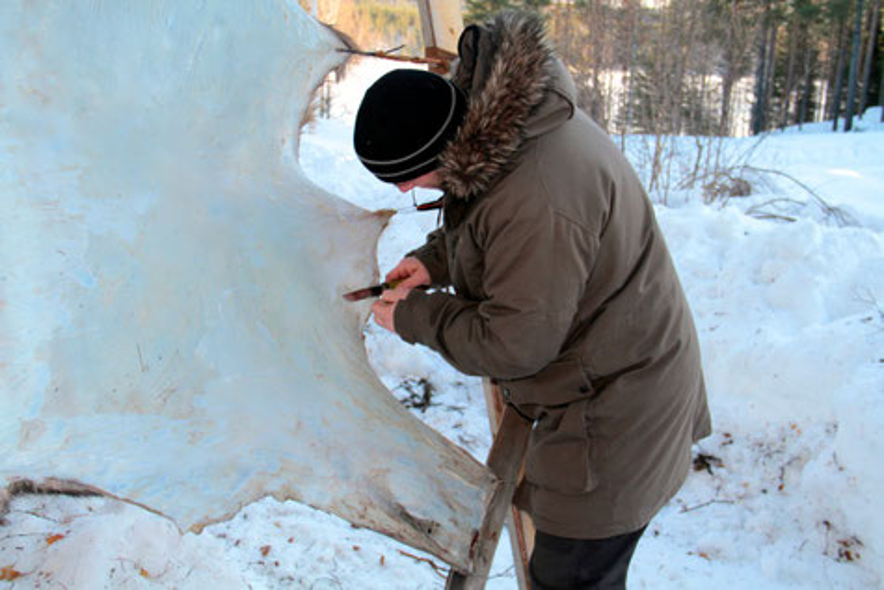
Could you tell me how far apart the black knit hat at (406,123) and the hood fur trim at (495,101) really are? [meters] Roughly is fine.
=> My estimate is 0.17 meters.
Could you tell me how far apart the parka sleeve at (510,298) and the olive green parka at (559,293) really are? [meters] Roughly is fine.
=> My estimate is 0.09 meters.
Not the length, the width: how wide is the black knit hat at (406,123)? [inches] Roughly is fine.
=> It measures about 9 inches.
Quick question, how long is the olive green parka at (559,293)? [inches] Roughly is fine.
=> I'd guess 41 inches.
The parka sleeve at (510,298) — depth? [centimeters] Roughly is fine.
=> The depth is 178 centimeters.
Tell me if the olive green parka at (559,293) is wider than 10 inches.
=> Yes
